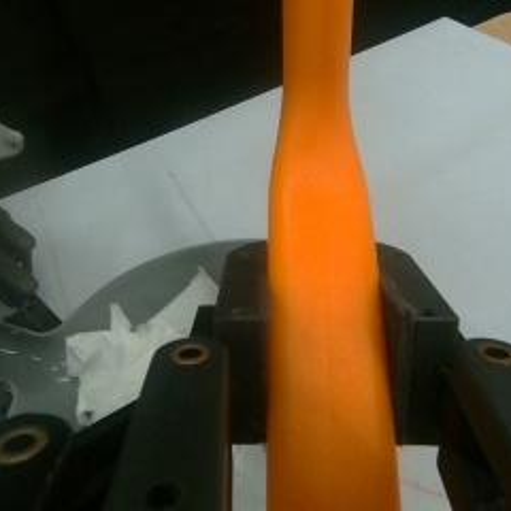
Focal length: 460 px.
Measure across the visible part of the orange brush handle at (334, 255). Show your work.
Physical span ~ 2.1 cm
Endpoints: (269, 255), (373, 255)
Span in pixels = 373 - 269 = 104 px
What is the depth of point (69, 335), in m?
0.21
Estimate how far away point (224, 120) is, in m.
0.37
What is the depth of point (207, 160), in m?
0.34
